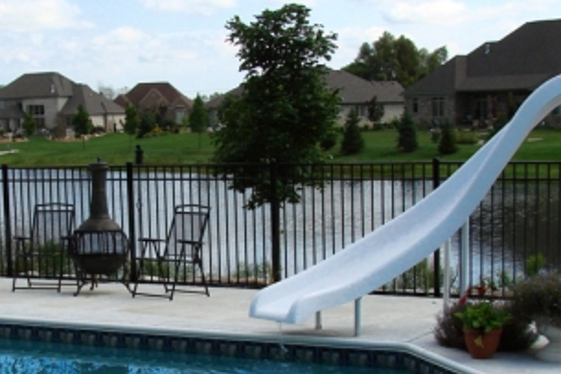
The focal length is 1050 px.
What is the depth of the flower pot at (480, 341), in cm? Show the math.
Edge pixels: (463, 331), (502, 331)
Physical size ≈ 28.4 cm
Size in the image = 502 − 463 = 39 px
Distance = focal length × physical size ÷ size in the image = 1050 × 28.4 ÷ 39 = 764.6 cm
